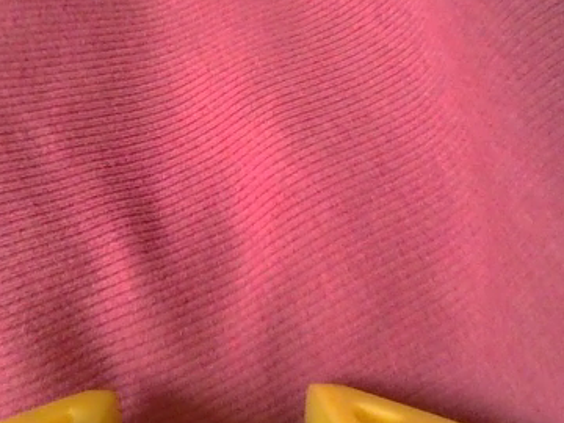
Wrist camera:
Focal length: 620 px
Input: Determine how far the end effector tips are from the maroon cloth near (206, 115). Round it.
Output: 2 inches
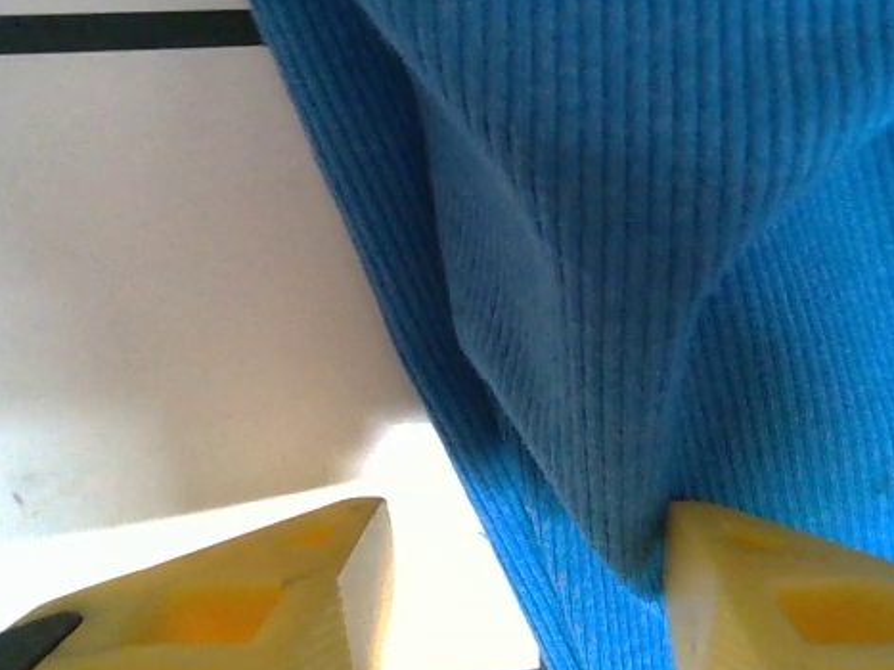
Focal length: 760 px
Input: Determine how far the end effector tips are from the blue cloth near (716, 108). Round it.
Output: 2 inches
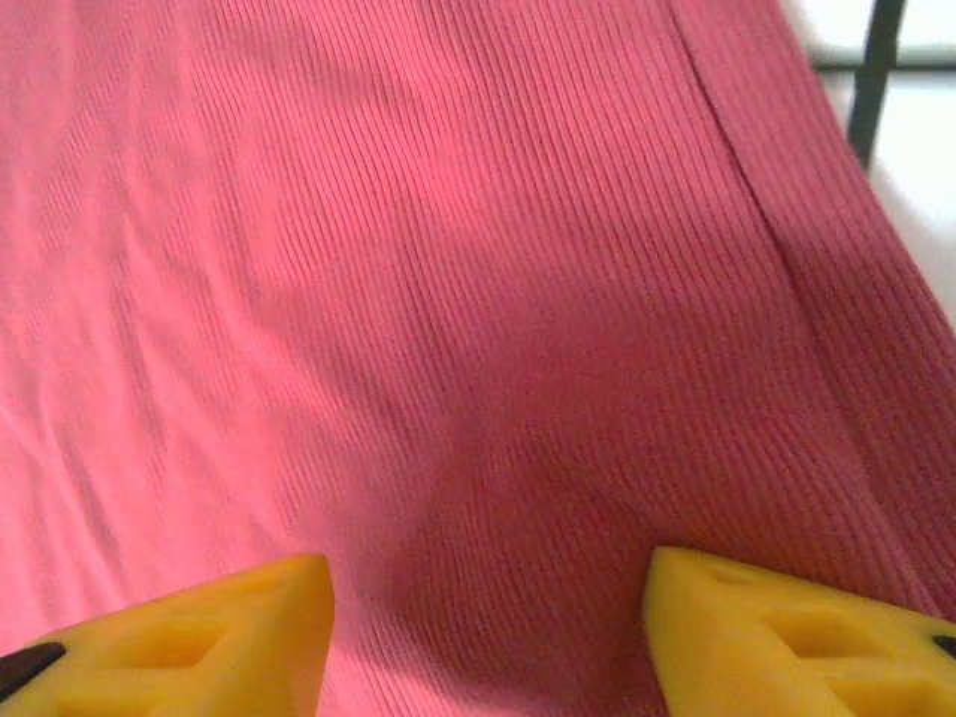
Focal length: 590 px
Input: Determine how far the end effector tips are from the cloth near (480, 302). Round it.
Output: 2 inches
